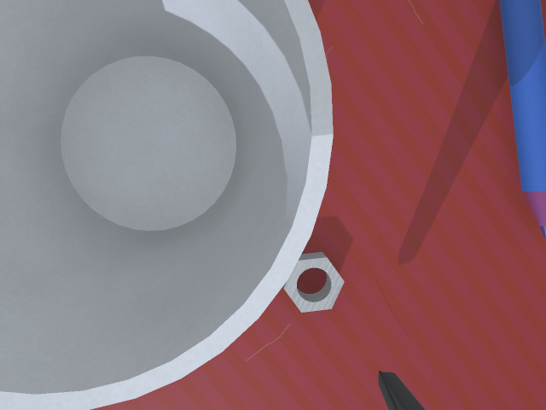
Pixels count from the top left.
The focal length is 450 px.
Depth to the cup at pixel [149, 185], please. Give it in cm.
13.4
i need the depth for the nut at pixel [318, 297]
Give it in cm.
13.9
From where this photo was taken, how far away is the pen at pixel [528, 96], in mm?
132
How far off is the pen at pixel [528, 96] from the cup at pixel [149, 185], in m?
0.115
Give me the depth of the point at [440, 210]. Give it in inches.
5.7
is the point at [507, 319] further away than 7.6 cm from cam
yep
